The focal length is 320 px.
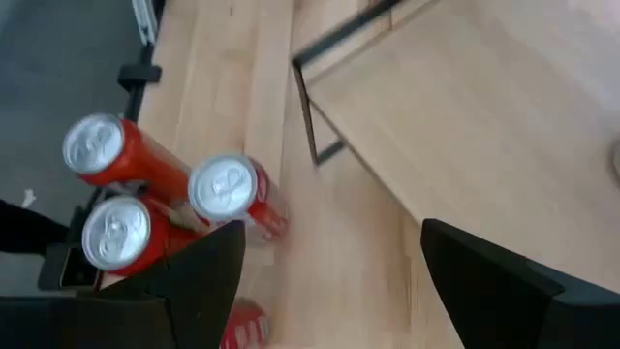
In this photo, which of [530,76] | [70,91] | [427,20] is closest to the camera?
[530,76]

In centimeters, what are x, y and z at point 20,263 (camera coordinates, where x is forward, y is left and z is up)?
(109.9, 101.4, -30.4)

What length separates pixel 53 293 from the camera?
29.9cm

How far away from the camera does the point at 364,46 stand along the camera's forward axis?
0.781 feet

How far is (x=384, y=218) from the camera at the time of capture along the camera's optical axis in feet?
1.12

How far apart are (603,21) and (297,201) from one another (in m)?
0.29

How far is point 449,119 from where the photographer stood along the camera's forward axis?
0.21 meters

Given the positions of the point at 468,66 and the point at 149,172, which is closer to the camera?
the point at 468,66

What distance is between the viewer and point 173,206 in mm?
359

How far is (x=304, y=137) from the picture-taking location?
38.0 cm

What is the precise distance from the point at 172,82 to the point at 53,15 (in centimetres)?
187.9

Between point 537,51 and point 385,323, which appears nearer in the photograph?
point 537,51

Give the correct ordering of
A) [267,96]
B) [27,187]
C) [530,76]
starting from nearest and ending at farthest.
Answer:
1. [530,76]
2. [267,96]
3. [27,187]

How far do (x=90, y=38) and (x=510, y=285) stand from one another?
6.749 ft

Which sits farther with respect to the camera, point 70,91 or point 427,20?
point 70,91

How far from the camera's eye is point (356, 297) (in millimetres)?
318

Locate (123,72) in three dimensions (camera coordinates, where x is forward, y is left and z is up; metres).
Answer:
(0.429, 0.254, 0.143)

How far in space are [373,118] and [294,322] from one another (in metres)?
0.22

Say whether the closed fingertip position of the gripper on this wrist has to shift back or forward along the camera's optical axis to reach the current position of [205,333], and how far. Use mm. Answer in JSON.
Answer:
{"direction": "back", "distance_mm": 34}

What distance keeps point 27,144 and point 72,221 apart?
1.50m

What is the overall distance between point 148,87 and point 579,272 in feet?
1.58

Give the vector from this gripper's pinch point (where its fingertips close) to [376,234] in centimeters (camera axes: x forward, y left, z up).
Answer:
(22.6, -6.1, -4.3)

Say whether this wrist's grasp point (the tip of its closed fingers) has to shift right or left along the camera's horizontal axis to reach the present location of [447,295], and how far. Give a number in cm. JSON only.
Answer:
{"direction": "right", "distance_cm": 3.0}

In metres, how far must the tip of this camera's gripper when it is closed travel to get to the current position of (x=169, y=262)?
0.06

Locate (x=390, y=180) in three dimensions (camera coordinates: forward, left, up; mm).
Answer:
(204, -53, -3)

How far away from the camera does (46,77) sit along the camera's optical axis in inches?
60.78

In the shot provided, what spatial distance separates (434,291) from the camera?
12.29 inches
